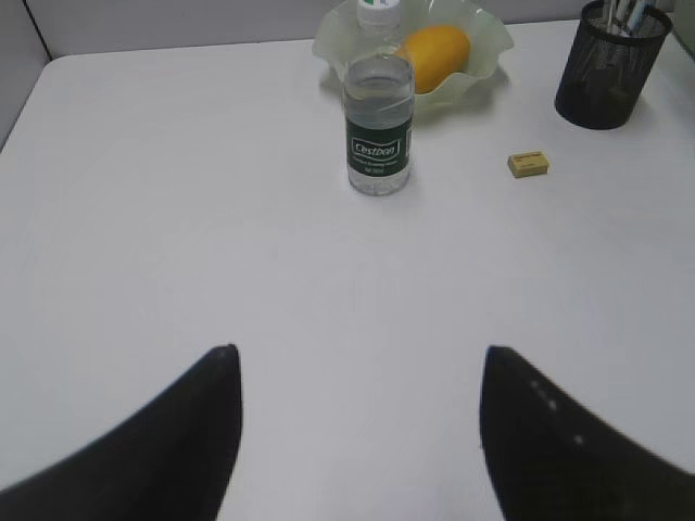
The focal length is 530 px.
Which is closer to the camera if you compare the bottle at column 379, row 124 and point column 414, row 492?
point column 414, row 492

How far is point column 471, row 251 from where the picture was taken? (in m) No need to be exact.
0.44 m

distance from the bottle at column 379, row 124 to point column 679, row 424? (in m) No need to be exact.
0.29 m

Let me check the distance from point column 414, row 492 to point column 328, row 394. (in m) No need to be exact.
0.08 m

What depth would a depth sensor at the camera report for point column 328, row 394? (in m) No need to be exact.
0.35 m

